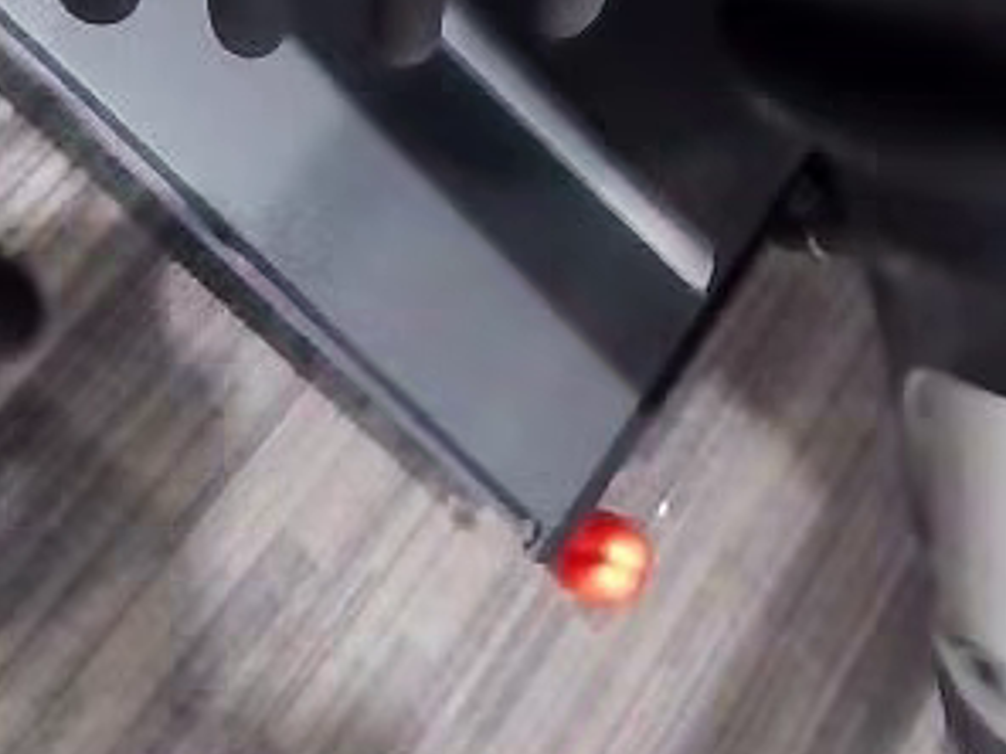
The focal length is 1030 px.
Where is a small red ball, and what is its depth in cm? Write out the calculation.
Pixel: (603, 558)
Endpoints: (585, 601), (627, 516)
Size in pixels = √((627 − 585)² + (601 − 516)²) = 95 px
Real size ≈ 5.9 cm
Distance = focal length × real size / size in pixels = 1030 × 5.9 / 95 = 64.0 cm
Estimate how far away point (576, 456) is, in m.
0.532
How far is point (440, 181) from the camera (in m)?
0.515
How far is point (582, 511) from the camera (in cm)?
53.2
